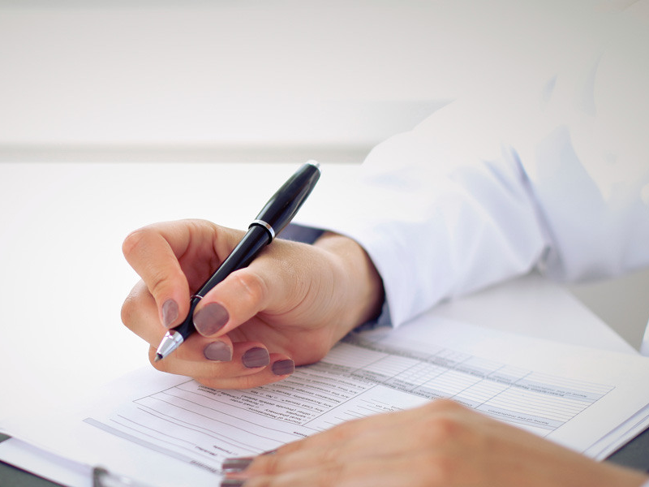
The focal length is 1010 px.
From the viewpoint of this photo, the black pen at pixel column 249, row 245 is 43.8 cm away.
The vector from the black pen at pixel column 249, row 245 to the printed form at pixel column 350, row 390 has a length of 7.6 cm.
